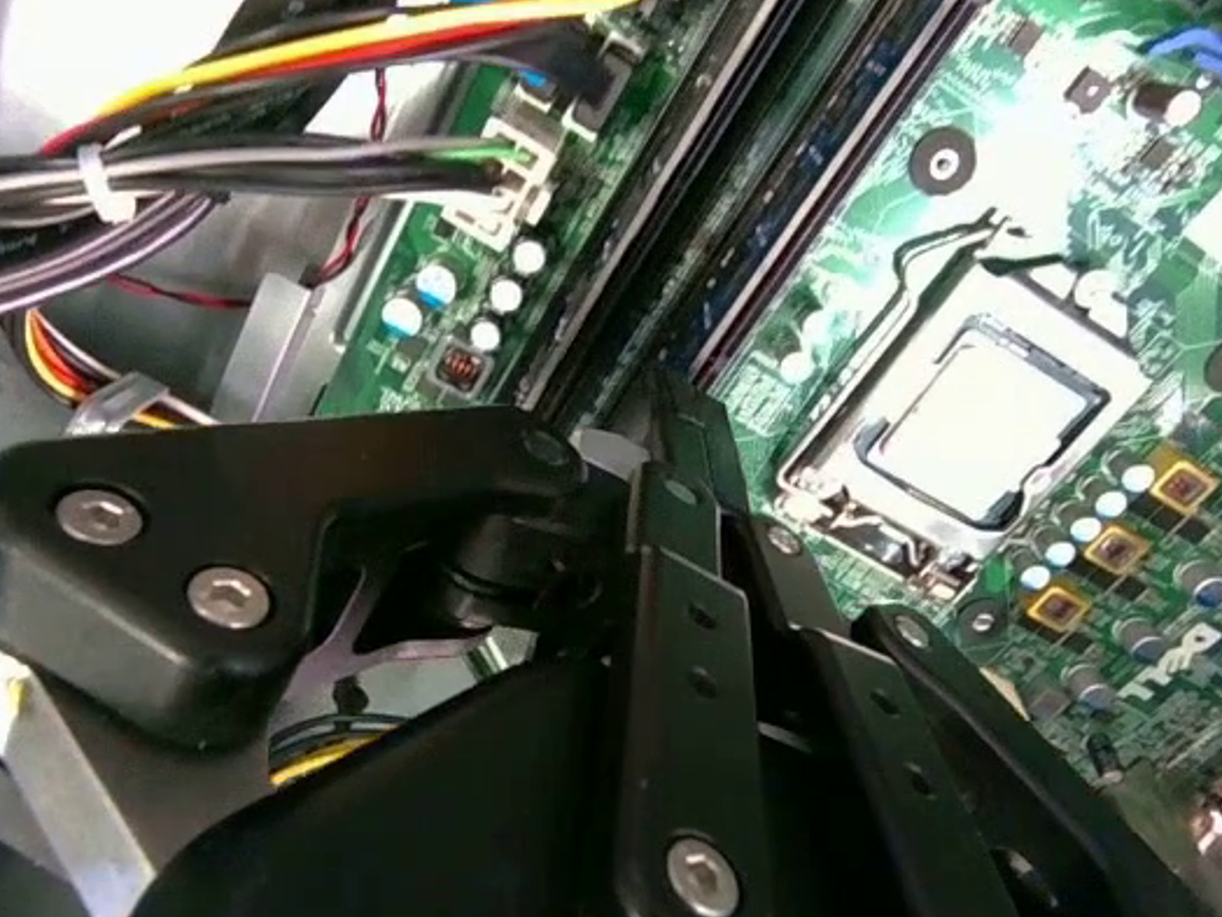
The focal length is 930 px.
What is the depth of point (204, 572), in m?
0.07
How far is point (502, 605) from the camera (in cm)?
11.4
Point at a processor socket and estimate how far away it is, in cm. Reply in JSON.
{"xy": [985, 386], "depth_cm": 18.2}
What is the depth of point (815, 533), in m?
0.20
